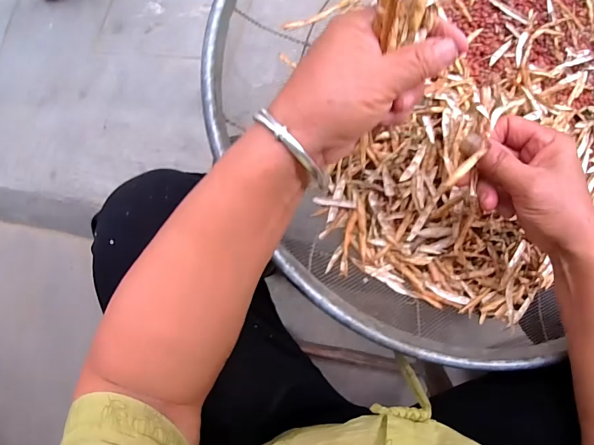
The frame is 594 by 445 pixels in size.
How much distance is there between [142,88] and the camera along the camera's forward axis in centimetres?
71.7

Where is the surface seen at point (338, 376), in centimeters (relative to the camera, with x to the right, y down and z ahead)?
(7.9, 30.5, 79.3)

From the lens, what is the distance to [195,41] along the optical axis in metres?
0.712

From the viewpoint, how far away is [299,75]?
0.679 feet

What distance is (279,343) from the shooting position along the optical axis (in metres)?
0.369

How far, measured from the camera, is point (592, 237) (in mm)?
229

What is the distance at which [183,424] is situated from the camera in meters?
0.257

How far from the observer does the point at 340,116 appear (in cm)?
20.3

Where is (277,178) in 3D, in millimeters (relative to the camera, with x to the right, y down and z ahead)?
(-11, -23, 218)

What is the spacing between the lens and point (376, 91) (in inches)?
8.00

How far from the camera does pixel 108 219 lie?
0.962 ft

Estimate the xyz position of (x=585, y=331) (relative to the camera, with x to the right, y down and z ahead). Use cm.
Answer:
(20.8, 7.4, 24.3)
